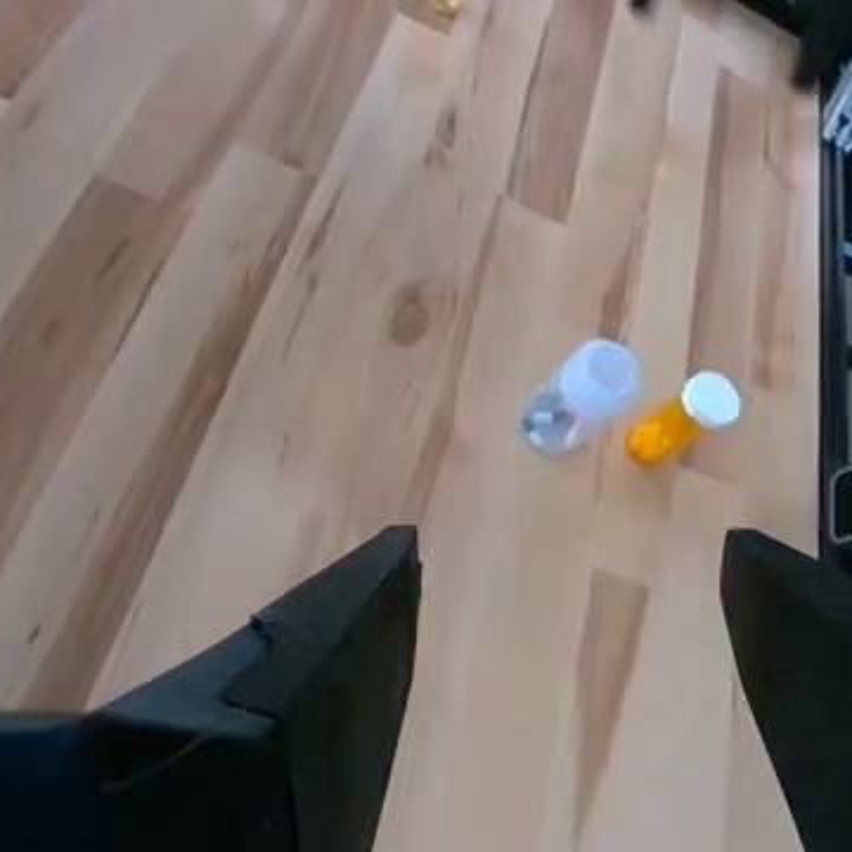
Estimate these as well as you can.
Which vertical line of a 3x3 composition grid lies closer to the orange medicine bottle seen at (x=704, y=410): right or left?
[A] right [B] left

A

Which direction of camera yaw, right or left, would take the orange medicine bottle seen at (x=704, y=410) farther from the middle of the image?
[A] left [B] right

A

